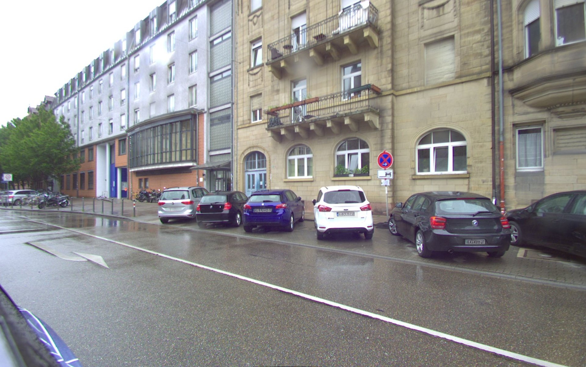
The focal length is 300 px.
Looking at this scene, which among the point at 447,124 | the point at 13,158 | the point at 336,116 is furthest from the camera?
the point at 13,158

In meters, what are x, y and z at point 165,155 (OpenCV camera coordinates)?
(-10.52, -2.20, 25.99)

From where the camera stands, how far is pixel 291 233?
10.5 metres

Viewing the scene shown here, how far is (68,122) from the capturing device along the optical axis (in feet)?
162

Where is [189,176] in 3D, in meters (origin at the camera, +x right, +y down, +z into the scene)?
(-8.16, -0.44, 25.07)

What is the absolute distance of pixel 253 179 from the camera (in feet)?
71.4

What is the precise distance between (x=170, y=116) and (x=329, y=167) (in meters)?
15.7

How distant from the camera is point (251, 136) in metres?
20.2

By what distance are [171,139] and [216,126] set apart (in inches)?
197

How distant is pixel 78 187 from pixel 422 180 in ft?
159

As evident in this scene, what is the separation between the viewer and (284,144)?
17690mm

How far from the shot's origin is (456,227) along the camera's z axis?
619 centimetres

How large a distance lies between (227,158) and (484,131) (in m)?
16.2

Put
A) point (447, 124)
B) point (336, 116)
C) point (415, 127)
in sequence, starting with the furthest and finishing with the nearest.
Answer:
1. point (336, 116)
2. point (415, 127)
3. point (447, 124)

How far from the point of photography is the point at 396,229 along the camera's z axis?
832 centimetres

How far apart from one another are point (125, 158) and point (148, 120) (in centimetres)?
627

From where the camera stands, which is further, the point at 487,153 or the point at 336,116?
the point at 336,116

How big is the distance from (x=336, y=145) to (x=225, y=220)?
22.8ft

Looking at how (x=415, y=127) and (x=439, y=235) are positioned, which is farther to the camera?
(x=415, y=127)

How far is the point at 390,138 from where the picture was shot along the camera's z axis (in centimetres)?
1356

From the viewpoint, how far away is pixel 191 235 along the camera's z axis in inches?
538

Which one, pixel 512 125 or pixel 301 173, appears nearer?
pixel 512 125

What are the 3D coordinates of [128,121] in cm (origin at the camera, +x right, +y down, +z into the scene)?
(-1751, -647, 3338)
